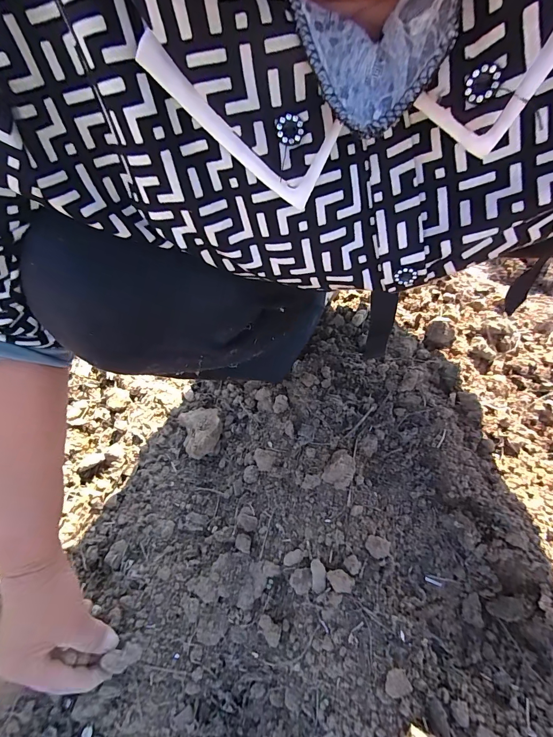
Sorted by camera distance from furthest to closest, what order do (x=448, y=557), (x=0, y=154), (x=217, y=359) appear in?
1. (x=448, y=557)
2. (x=217, y=359)
3. (x=0, y=154)

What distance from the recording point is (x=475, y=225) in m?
0.164

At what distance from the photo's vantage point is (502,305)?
58.5 cm

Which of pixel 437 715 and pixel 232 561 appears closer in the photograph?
pixel 437 715

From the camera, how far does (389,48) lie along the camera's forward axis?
139 mm

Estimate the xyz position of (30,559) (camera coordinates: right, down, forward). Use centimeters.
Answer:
(-21.2, 16.5, 29.9)

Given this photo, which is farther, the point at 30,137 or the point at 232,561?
the point at 232,561

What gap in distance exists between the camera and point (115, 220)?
7.26 inches

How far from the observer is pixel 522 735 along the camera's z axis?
0.279 metres

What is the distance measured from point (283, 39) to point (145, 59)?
54 millimetres

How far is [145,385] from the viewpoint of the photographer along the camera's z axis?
0.567 meters

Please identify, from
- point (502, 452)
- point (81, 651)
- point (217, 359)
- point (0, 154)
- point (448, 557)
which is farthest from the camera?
point (502, 452)

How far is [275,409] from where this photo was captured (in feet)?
1.677

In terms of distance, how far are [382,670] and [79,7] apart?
1.551 ft

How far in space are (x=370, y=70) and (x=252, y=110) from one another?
0.050 metres

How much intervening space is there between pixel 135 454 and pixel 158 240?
393 mm

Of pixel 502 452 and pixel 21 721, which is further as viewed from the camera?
pixel 502 452

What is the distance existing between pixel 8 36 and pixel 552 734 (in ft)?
1.831

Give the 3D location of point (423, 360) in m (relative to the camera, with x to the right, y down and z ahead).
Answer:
(0.226, -0.012, 0.531)

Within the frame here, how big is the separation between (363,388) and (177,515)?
306mm

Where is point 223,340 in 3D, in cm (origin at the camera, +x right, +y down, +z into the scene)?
(-3.9, -2.0, 25.6)

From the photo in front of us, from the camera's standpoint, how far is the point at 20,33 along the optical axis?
0.136 metres

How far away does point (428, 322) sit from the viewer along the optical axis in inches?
22.65
